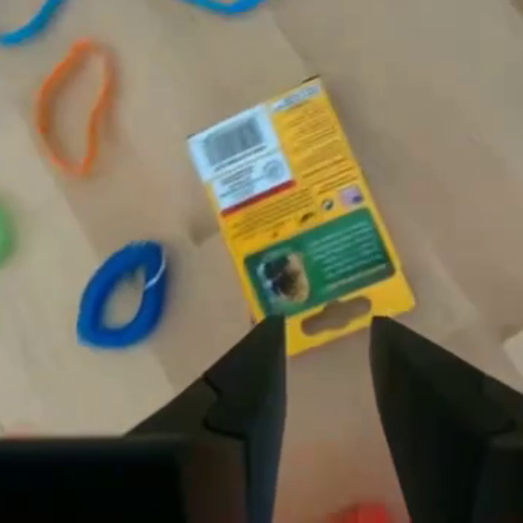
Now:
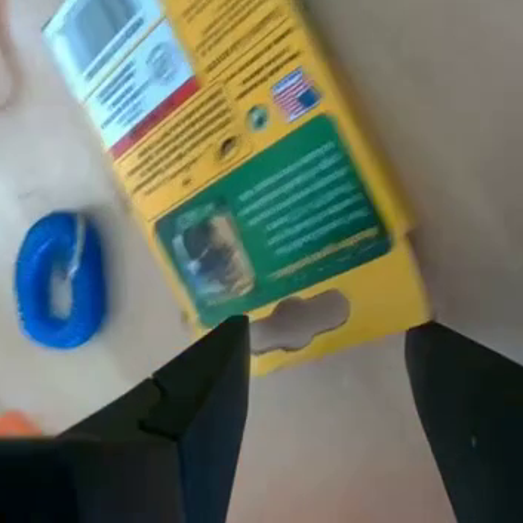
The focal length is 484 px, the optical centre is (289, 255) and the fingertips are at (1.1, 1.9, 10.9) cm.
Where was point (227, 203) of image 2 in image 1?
[300, 248]
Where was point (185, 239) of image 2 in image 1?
[266, 267]
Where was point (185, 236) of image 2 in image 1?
[267, 265]
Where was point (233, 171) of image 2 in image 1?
[308, 230]
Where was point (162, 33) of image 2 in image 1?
[276, 156]
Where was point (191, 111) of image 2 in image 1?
[287, 197]
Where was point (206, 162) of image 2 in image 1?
[291, 224]
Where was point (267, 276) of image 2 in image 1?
[319, 289]
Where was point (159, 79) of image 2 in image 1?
[268, 177]
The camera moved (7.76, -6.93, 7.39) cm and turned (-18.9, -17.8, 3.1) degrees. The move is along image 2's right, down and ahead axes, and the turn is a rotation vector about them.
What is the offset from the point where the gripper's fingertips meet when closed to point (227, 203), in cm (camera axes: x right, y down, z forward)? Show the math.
Match in image 1: (300, 248)
Lens distortion: small
Corrected for the turn = (300, 248) rotated by (18.9, 17.8, -3.1) degrees = (459, 69)
Shift in x = 459 - 227 = 232 px
Pixels from centre = 459 - 289 = 170 px
Depth = (focal length * move right - pixels from centre * move ahead) / shift = (484 * 7.76 - 170 * 7.39) / 232 = (3755.84 - 1256.3) / 232 = 2499.54 / 232 = 10.8 cm
Right of the camera = (x - centre x) * depth / focal length = (227 - 289) * 10.8 / 484 = -1.4 cm
Down from the camera = (y - centre y) * depth / focal length = (203 - 255) * 10.8 / 484 = -1.2 cm
From the fingertips = (right, down, depth) - fingertips = (-1.4, -1.2, 10.8) - (1.1, 1.9, 10.9) = (-2.5, -3.1, -0.1) cm
Between the fingers? no
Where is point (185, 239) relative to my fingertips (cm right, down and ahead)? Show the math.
Match in image 1: (266, 267)
Lens distortion: small
Corrected for the turn = (266, 267) rotated by (18.9, 17.8, -3.1) degrees = (420, 96)
Shift in x = 420 - 185 = 235 px
Pixels from centre = 420 - 289 = 131 px
Depth = (focal length * move right - pixels from centre * move ahead) / shift = (484 * 7.76 - 131 * 7.39) / 235 = (3755.84 - 968.09) / 235 = 2787.75 / 235 = 11.9 cm
Right of the camera = (x - centre x) * depth / focal length = (185 - 289) * 11.9 / 484 = -2.6 cm
Down from the camera = (y - centre y) * depth / focal length = (239 - 255) * 11.9 / 484 = -0.4 cm
From the fingertips = (right, down, depth) - fingertips = (-2.6, -0.4, 11.9) - (1.1, 1.9, 10.9) = (-3.7, -2.3, 1.0) cm
Between the fingers? no
